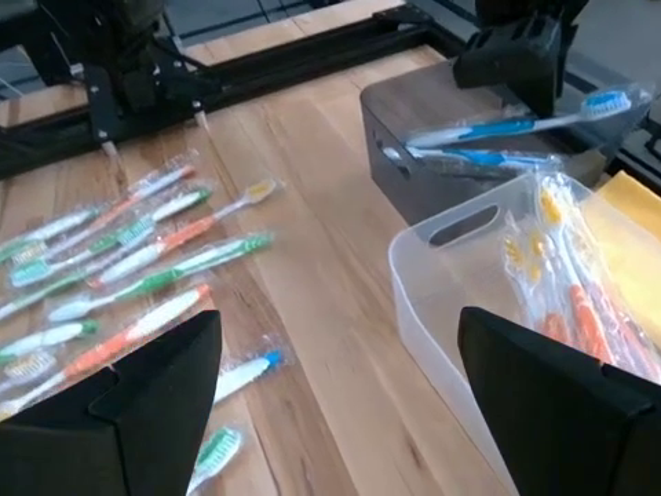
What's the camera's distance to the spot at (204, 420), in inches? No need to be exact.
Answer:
4in.
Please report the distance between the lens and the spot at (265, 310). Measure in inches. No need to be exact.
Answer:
13in.
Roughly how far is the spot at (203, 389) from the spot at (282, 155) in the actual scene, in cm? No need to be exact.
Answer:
39cm.
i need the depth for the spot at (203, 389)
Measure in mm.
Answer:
89mm.
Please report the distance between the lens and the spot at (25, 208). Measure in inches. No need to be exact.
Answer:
17in.
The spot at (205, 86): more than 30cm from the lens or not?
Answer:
Yes.
